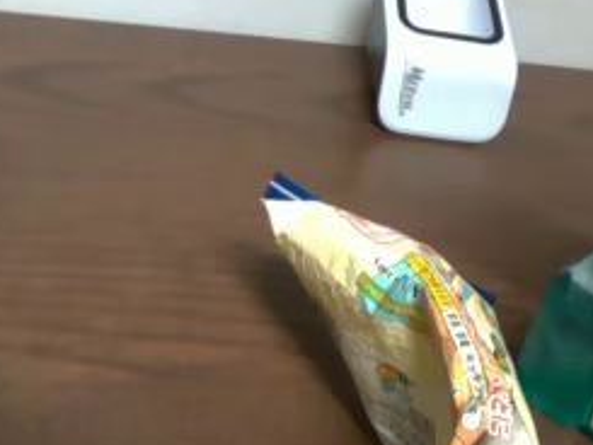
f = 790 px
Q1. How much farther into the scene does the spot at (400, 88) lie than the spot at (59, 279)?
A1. 0.142 meters

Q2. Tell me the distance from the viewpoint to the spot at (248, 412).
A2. 0.308 meters

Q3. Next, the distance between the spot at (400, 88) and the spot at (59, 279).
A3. 0.246 meters

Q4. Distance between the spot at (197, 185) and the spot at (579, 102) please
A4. 0.338 meters

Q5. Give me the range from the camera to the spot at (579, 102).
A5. 0.609 meters

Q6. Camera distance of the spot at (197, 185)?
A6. 0.431 meters

